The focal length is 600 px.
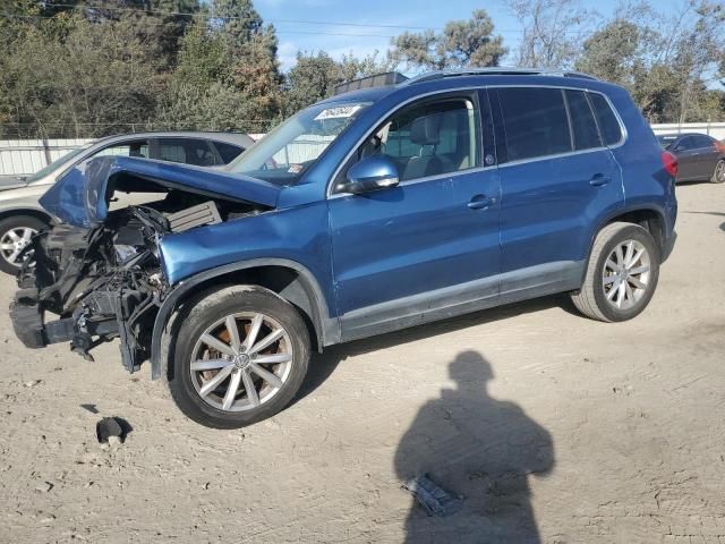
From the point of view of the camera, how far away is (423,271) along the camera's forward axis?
13.1ft

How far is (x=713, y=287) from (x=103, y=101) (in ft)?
83.1

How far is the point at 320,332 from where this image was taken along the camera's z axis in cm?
385

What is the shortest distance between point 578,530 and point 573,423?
987 millimetres

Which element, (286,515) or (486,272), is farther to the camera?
(486,272)

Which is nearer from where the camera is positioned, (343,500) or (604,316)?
(343,500)

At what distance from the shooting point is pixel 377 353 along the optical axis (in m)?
4.68

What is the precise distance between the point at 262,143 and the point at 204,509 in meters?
3.04

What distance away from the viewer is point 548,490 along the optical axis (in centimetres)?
291

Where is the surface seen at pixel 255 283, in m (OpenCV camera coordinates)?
(-0.70, 0.08, 3.91)

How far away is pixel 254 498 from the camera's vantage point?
2998mm

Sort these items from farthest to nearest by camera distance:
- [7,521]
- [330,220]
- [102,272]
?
[102,272]
[330,220]
[7,521]

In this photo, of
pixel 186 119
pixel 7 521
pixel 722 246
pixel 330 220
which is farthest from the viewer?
pixel 186 119

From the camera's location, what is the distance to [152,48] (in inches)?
1403

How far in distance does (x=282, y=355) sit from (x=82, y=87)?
25.3m

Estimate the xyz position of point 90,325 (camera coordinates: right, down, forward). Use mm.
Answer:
(-1808, 357, 3951)

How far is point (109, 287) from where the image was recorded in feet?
13.1

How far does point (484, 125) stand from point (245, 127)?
24.7 meters

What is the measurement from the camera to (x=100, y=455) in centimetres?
341

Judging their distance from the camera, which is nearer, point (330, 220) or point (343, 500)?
point (343, 500)

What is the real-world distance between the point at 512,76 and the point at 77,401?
12.8 ft

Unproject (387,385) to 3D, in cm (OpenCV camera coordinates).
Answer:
(18, 78, 410)

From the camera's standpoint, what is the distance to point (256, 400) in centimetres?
366
